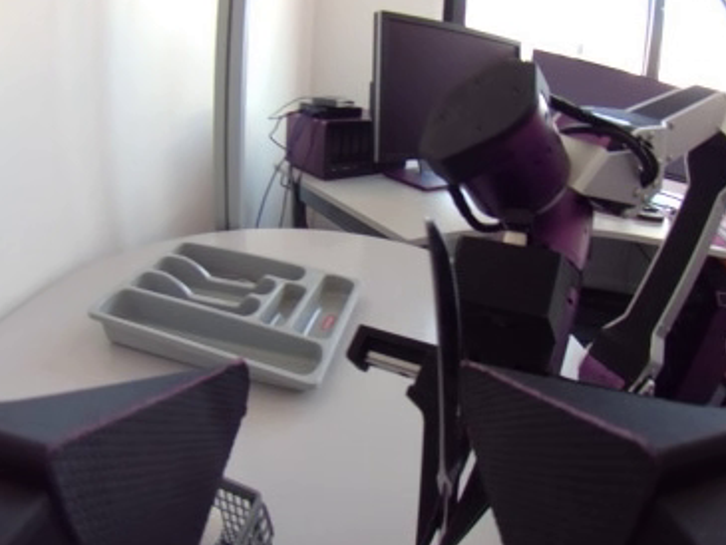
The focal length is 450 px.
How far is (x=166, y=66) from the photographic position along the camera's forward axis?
99.1 centimetres

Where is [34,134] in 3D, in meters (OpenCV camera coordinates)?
(-0.598, -0.247, 0.635)

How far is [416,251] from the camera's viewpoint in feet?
3.236

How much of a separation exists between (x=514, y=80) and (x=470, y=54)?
137.8 cm

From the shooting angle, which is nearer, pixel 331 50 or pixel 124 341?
pixel 124 341

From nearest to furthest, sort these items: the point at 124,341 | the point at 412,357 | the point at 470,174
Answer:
the point at 470,174, the point at 412,357, the point at 124,341

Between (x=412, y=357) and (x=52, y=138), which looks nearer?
(x=412, y=357)

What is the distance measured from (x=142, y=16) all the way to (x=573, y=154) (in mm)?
1033

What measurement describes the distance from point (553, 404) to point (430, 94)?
1394 millimetres

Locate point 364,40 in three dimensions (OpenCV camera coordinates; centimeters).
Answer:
(1.5, -112.0, 198.1)

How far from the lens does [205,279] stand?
75.5cm

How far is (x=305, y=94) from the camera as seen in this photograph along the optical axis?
2.058 m

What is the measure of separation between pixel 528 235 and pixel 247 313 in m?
0.540

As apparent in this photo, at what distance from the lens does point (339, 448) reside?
1.584 ft

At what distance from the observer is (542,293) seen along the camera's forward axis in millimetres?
155

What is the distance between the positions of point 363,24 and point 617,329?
6.596 ft

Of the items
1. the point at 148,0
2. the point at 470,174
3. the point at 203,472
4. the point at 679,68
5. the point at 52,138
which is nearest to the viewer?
the point at 203,472

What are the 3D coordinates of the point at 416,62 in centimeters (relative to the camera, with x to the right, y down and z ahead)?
(16.4, -62.7, 124.3)

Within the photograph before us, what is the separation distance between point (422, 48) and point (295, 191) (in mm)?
656

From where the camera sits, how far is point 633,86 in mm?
1560

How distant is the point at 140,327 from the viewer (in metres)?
0.557

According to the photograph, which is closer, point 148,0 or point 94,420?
point 94,420

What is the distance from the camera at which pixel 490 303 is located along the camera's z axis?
161 millimetres
